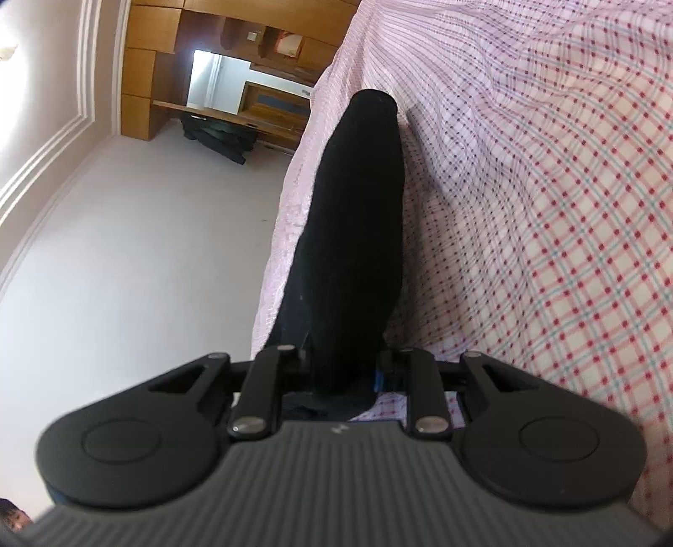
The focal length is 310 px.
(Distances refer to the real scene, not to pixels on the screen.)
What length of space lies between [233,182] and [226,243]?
3.603ft

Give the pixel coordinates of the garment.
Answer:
[358,211]

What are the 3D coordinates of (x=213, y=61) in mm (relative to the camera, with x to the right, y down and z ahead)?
(-1864, -3112, 3540)

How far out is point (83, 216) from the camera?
252.9cm

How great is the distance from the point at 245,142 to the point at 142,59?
1816 millimetres

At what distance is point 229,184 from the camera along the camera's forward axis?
3747mm

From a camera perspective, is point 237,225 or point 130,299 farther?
point 237,225

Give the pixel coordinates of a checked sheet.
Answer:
(568, 236)

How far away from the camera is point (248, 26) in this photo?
2.45 m

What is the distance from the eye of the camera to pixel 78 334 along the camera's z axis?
1.82 meters

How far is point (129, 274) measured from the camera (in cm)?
241.8

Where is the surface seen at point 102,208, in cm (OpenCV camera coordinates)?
(-265.7, -72.2, 270.0)

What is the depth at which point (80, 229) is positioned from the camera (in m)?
2.42

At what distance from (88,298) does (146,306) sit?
0.58 meters

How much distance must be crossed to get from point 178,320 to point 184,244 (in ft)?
2.93

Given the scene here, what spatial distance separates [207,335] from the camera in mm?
2433

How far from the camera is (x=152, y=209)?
3004 millimetres

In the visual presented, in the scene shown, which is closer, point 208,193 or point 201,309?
point 201,309
